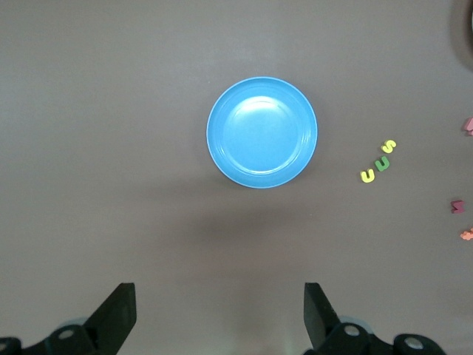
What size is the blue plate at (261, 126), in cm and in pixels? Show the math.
Real span ≈ 19.7 cm
Opposite edges: (262, 77), (262, 188)
Span in the image = 188 − 77 = 111 px
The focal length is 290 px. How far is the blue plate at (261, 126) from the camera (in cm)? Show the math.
Depth = focal length × real span / span in the image = 290 × 19.7 / 111 = 51.5 cm
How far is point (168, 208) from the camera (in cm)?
56.1
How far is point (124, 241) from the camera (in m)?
0.574
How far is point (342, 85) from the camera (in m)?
0.518
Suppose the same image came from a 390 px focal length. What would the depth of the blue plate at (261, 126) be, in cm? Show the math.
Depth = focal length × real span / span in the image = 390 × 19.7 / 111 = 69.2 cm
